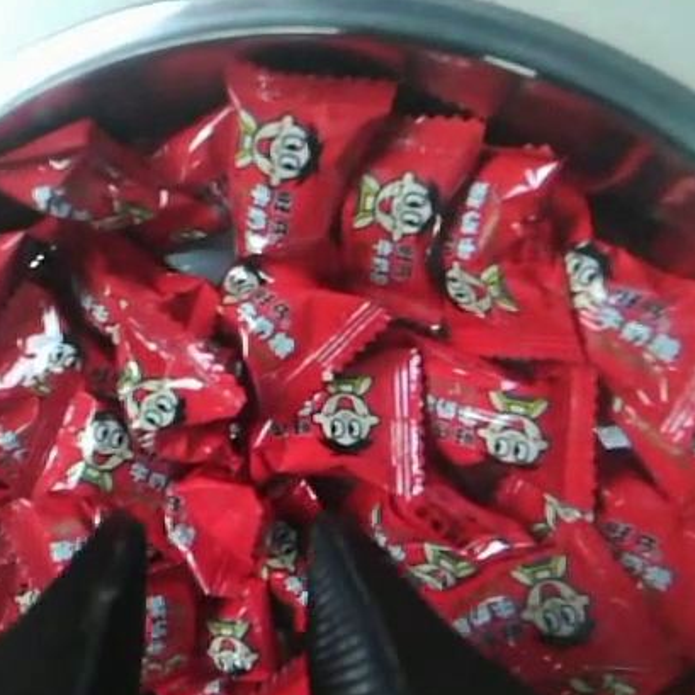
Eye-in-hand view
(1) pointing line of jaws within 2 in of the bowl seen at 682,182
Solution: Nope
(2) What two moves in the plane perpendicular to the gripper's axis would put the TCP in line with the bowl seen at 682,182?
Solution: Right 7.3 cm and up 5.0 cm
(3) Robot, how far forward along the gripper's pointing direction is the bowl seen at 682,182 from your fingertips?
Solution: 3.4 cm
